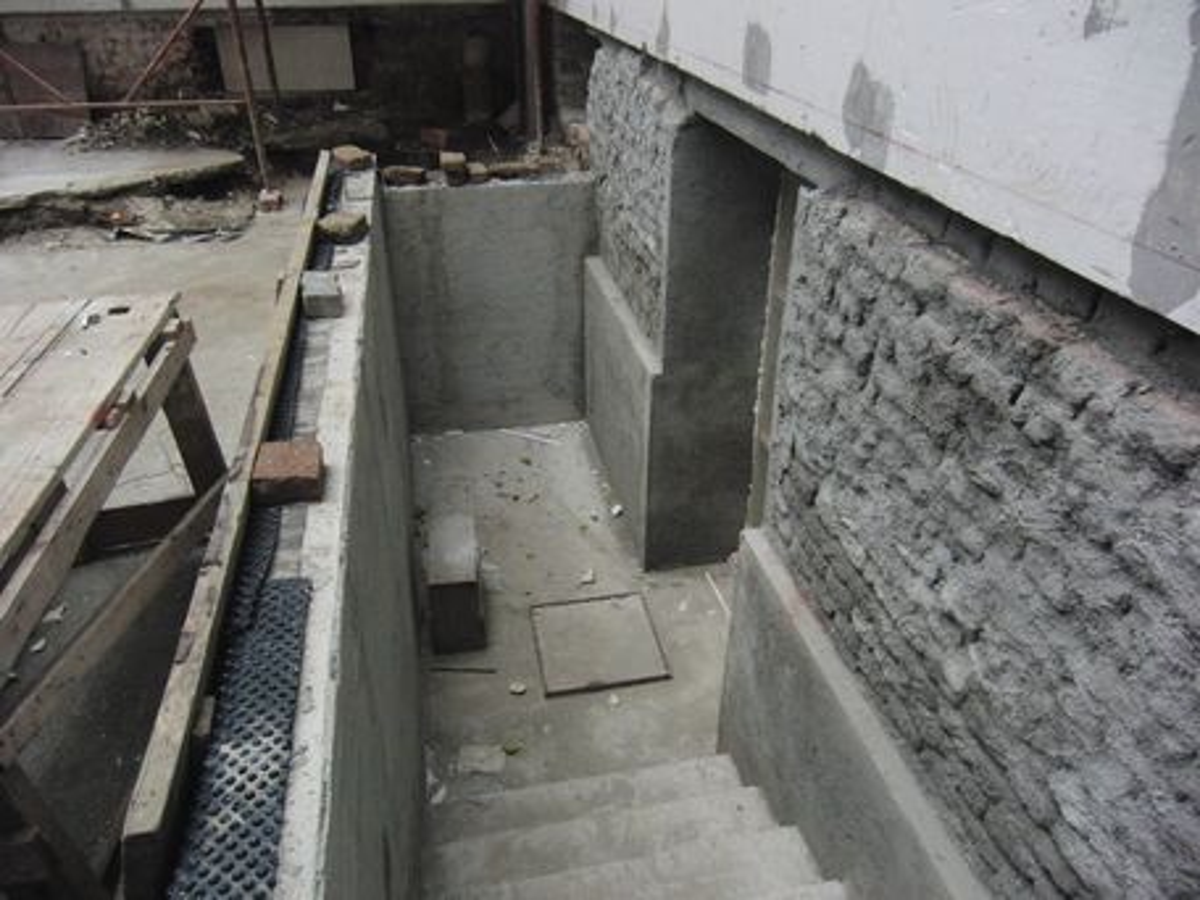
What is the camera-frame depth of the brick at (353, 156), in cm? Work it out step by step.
Opposite edges: (332, 157), (374, 157)
Actual span parallel to the image plane ≈ 21.2 cm
Span in the image = 374 − 332 = 42 px
Focal length ≈ 830 px
Distance from the camera = focal length × actual span / span in the image = 830 × 21.2 / 42 = 419.0 cm
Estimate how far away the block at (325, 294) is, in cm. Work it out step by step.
Opposite edges: (322, 270), (322, 318)
Actual span parallel to the image plane ≈ 14.5 cm
Span in the image = 318 − 270 = 48 px
Distance from the camera = focal length × actual span / span in the image = 830 × 14.5 / 48 = 250.7 cm
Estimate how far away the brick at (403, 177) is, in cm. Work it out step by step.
Opposite edges: (381, 176), (426, 176)
Actual span parallel to the image plane ≈ 25.0 cm
Span in the image = 426 − 381 = 45 px
Distance from the camera = focal length × actual span / span in the image = 830 × 25.0 / 45 = 461.1 cm
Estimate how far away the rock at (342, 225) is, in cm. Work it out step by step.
Opposite edges: (315, 227), (368, 227)
Actual span parallel to the image plane ≈ 19.8 cm
Span in the image = 368 − 315 = 53 px
Distance from the camera = focal length × actual span / span in the image = 830 × 19.8 / 53 = 310.1 cm
